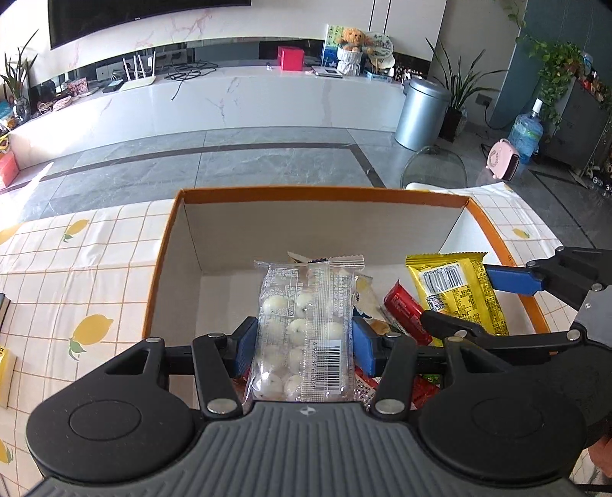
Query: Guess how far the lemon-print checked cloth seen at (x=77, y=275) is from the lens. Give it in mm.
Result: Around 268 mm.
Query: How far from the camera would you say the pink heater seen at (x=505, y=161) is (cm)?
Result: Around 132.3 cm.
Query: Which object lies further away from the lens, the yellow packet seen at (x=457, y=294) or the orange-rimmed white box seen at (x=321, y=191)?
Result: The orange-rimmed white box.
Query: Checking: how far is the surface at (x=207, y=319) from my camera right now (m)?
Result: Around 0.264 m.
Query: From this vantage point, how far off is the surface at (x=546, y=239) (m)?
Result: Around 0.427 m.
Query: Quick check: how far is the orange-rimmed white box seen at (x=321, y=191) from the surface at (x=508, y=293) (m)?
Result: Around 0.197 m.
